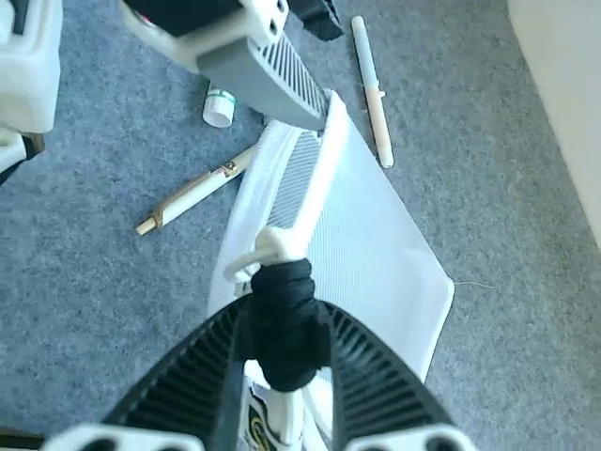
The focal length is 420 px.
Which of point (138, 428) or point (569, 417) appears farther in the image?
point (569, 417)

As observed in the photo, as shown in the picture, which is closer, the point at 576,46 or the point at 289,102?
the point at 289,102

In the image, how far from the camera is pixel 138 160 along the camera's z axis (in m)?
0.261

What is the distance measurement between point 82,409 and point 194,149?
0.532 feet

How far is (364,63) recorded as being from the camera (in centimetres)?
36.4

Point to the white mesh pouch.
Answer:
(366, 243)

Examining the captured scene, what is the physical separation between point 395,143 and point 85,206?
0.243 m

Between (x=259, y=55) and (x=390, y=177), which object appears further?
(x=390, y=177)

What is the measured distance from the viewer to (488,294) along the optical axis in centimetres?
37.3

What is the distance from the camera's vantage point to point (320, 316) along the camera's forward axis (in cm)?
11.7

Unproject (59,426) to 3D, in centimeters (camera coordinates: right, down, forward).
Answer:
(-12.6, 10.0, 21.1)

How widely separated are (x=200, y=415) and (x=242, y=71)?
0.102 metres

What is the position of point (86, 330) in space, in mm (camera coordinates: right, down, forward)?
(-120, 56, 227)

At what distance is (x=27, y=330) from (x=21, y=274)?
2.9 cm

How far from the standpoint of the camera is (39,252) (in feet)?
0.739

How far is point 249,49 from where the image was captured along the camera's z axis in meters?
0.129

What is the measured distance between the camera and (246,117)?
30.4cm

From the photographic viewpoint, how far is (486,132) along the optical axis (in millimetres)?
423
